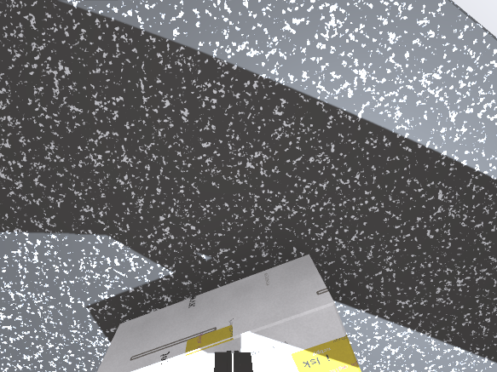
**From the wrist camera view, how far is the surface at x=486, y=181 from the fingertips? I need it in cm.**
14.8

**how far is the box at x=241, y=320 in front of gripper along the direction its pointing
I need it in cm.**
1.5

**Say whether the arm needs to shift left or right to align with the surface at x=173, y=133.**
left

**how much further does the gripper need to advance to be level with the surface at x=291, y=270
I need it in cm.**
3.8

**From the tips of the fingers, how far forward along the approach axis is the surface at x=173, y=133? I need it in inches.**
1.9

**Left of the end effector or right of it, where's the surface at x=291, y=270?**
right

